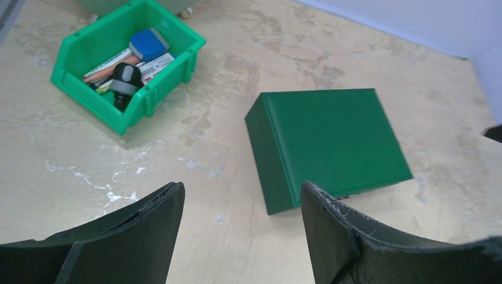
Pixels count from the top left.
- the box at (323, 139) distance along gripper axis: 17.6 centimetres
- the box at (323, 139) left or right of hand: right
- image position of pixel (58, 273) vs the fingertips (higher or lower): lower
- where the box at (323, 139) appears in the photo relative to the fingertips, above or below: above
